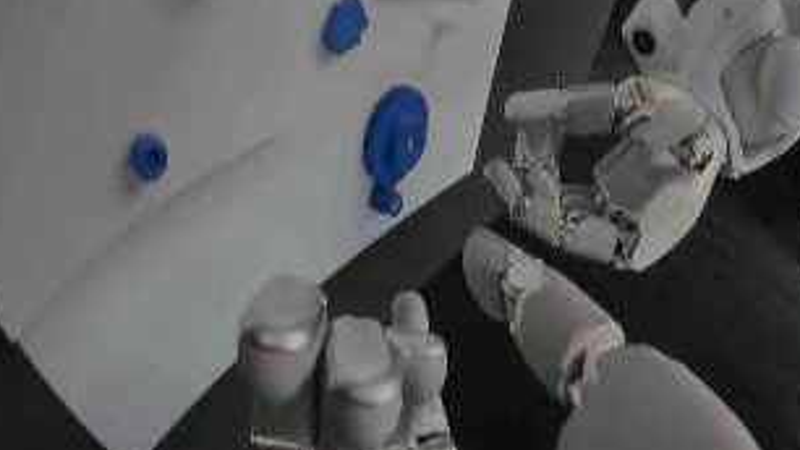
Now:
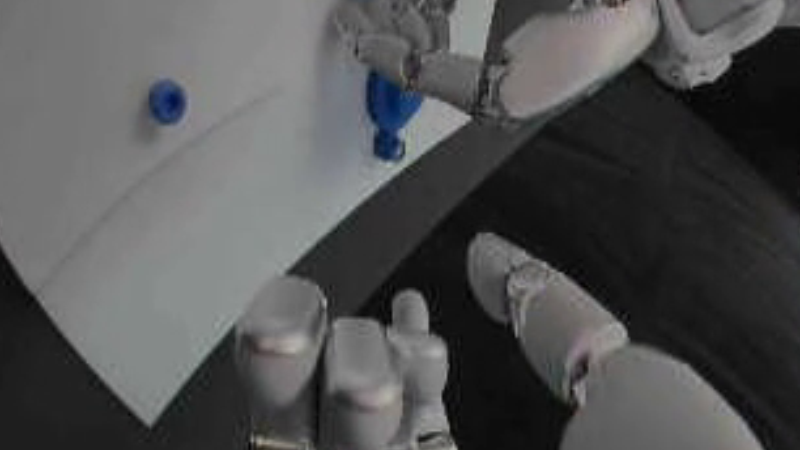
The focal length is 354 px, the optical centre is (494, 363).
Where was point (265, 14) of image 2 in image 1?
[256, 62]
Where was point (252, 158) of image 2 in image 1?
[241, 210]
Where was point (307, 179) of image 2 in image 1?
[299, 231]
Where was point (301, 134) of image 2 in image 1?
[294, 186]
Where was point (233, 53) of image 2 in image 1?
[221, 103]
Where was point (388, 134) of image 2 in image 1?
[385, 187]
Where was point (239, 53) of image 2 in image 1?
[227, 103]
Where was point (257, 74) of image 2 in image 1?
[246, 125]
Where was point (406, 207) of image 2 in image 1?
[404, 258]
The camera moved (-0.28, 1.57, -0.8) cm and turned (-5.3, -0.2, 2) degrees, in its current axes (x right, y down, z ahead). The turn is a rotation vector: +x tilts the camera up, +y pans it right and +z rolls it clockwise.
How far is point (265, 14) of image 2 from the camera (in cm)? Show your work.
Match in image 1: (256, 62)
Lens distortion: too large to triangulate
Depth by eye ≈ 10.8 cm
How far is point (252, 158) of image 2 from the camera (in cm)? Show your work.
Match in image 1: (241, 210)
Lens distortion: too large to triangulate
Depth by eye ≈ 15.2 cm
